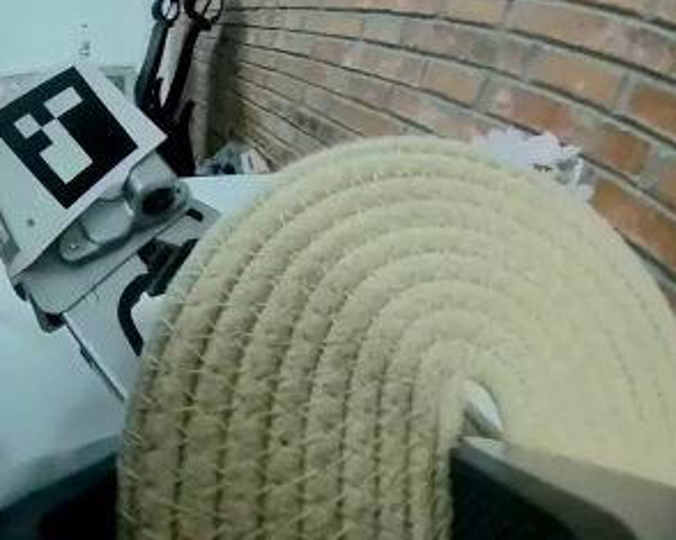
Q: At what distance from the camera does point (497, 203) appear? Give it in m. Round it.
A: 0.11 metres
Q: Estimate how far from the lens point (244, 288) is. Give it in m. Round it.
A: 0.08 metres
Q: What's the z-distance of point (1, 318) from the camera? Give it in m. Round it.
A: 0.22 metres
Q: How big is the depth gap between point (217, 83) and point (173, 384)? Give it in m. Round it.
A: 1.26 metres
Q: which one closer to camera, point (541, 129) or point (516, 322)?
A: Point (516, 322)
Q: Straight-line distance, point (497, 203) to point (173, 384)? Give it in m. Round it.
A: 0.11 metres
